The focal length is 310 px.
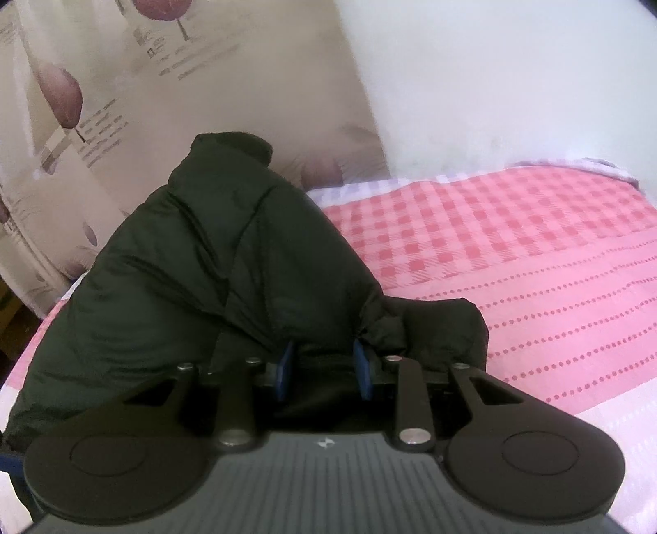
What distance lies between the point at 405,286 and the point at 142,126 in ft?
1.420

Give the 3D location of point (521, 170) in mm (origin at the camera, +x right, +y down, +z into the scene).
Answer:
(230, -127, 292)

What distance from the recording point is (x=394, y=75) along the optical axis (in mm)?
280

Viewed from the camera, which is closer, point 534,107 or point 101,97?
point 534,107

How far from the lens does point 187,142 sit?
37.4cm

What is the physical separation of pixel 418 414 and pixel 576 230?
0.241m

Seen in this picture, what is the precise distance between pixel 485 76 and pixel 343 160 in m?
0.206

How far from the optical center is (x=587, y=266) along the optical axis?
0.532ft

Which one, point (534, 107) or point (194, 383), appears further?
point (534, 107)

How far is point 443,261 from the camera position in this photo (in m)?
0.223

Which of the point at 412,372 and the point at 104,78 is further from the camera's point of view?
the point at 104,78

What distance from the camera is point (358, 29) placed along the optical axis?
0.249 m

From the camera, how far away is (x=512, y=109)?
269 mm

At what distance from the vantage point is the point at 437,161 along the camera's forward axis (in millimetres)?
337

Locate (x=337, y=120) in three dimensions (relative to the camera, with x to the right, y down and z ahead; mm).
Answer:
(12, -183, 321)

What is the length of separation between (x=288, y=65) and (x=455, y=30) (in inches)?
7.60

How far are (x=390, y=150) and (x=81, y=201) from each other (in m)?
0.665

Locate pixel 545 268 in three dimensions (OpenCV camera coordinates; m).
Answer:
(0.157, -0.006, 0.179)

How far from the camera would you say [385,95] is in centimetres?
29.7

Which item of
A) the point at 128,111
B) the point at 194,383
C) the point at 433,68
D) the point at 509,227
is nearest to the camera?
the point at 194,383

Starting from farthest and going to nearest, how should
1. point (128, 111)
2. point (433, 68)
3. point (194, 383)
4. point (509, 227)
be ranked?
1. point (128, 111)
2. point (433, 68)
3. point (509, 227)
4. point (194, 383)

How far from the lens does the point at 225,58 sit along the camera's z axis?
0.868 ft

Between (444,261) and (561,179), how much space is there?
19.6 centimetres
